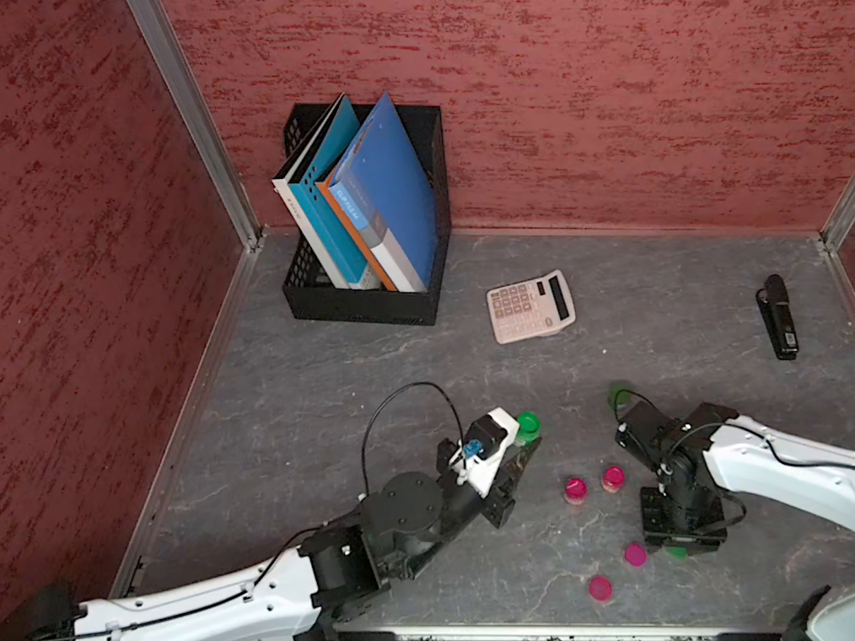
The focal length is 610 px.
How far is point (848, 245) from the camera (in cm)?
123.1
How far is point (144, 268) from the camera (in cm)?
92.0
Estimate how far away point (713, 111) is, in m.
1.051
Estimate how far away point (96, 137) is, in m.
0.821
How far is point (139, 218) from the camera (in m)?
0.912
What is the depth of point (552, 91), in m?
1.014
